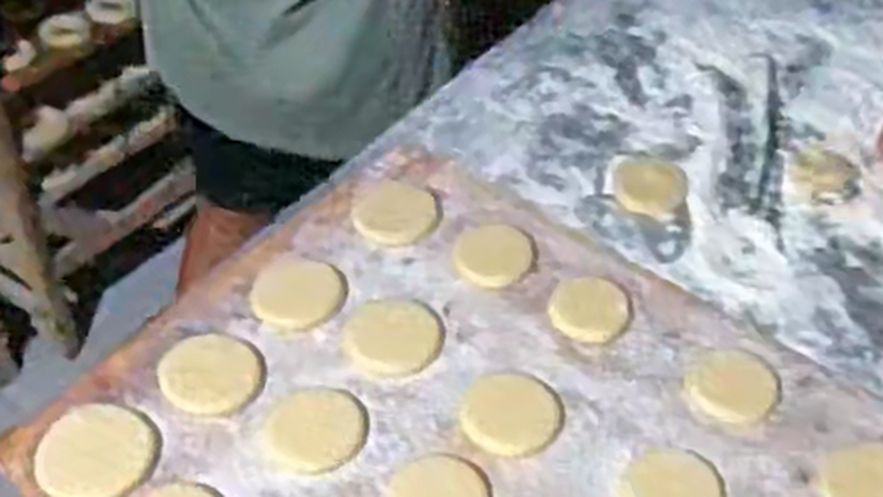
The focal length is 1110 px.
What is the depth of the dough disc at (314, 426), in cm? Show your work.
Edges: (261, 431), (367, 431)
Physical size ~ 6.9 cm
Apparent size = 367 - 261 = 106 px
Distance = focal length * physical size / apparent size = 1110 * 6.9 / 106 = 72.3 cm
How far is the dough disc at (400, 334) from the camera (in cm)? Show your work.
Edges: (343, 337), (444, 337)
Physical size ~ 7.0 cm
Apparent size = 444 - 343 = 101 px
Distance = focal length * physical size / apparent size = 1110 * 7.0 / 101 = 76.9 cm
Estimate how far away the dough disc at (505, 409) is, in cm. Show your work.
Edges: (459, 415), (563, 415)
Physical size ~ 6.9 cm
Apparent size = 563 - 459 = 104 px
Distance = focal length * physical size / apparent size = 1110 * 6.9 / 104 = 73.6 cm
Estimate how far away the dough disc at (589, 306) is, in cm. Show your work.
Edges: (546, 310), (631, 310)
Physical size ~ 6.0 cm
Apparent size = 631 - 546 = 85 px
Distance = focal length * physical size / apparent size = 1110 * 6.0 / 85 = 78.4 cm
